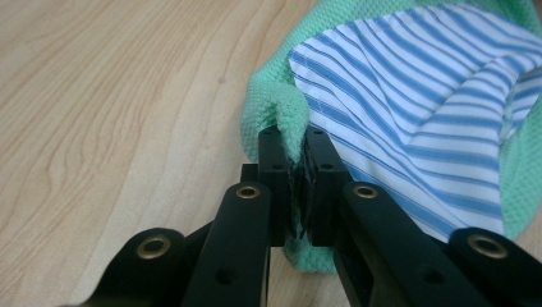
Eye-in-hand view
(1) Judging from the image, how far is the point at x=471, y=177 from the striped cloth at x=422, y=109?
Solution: 3.7 cm
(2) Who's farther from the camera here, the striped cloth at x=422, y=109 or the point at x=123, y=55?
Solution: the point at x=123, y=55
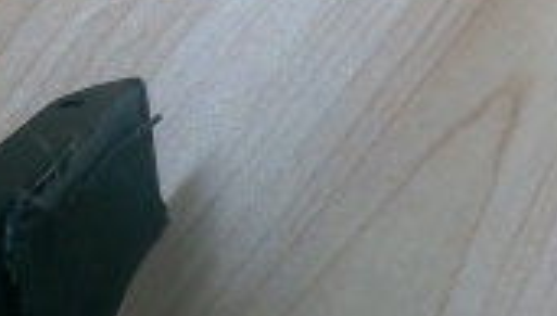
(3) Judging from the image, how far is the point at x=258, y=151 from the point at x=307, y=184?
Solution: 0.9 cm
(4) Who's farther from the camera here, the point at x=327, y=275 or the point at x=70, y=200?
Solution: the point at x=327, y=275
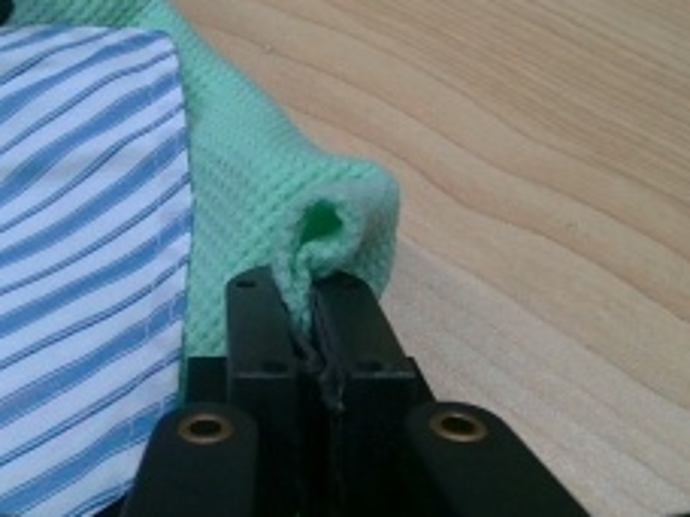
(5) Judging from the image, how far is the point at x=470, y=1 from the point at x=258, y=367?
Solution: 15.6 cm
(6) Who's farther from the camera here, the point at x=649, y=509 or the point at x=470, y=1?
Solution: the point at x=470, y=1
